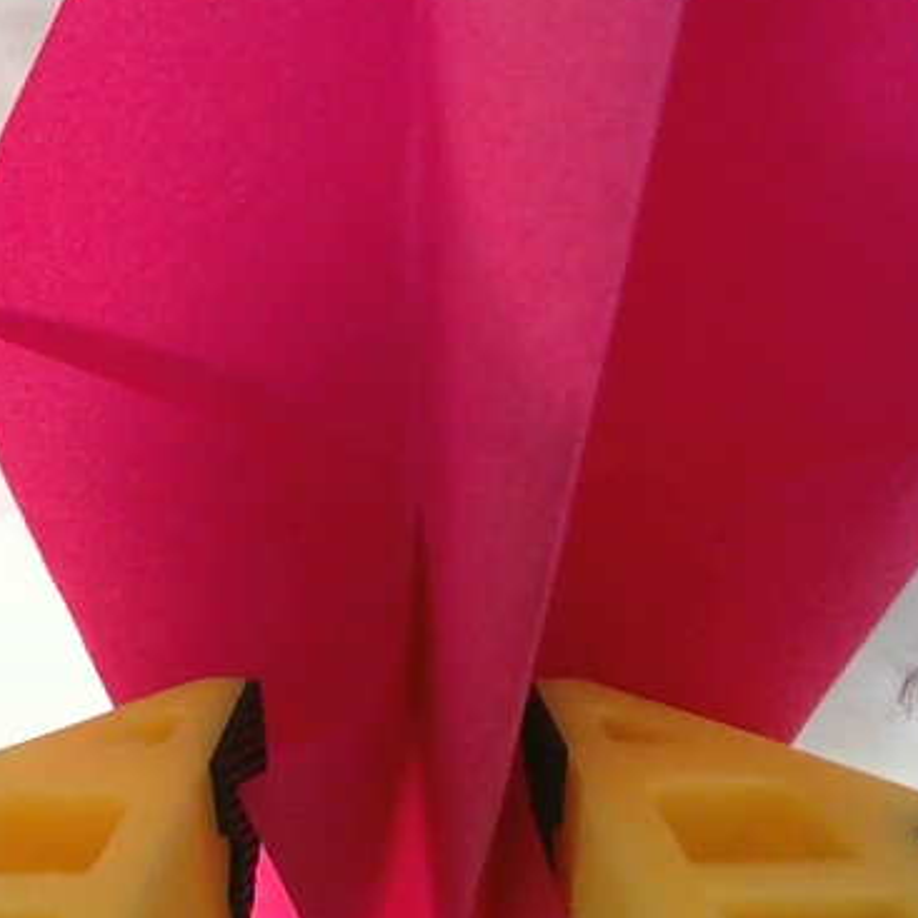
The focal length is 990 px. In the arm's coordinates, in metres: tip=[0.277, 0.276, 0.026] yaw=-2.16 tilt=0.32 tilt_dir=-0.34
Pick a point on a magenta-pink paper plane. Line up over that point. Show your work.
Magenta-pink paper plane: pixel (486, 243)
Where the gripper would land: (400, 666)
Offset right in the image ≈ 0.009 m
Offset up in the image ≈ 0.044 m
Image right, in the arm's axes = (cos(yaw), sin(yaw)) = (cos(-2.16), sin(-2.16)) = (-0.556, -0.831)
Image up, in the arm's axes = (-sin(yaw), cos(yaw)) = (0.831, -0.556)
Move = offset right · image right + offset up · image up = 0.009 · (-0.556, -0.831) + 0.044 · (0.831, -0.556) = (0.032, -0.032) m
New position = tip + move = (0.277, 0.276) + (0.032, -0.032) = (0.309, 0.244) m
Length of the move = √(0.032² + (-0.032)²) = 0.045 m
Lined up already (within 0.02 m)? 0.045 ≥ 0.02, so no
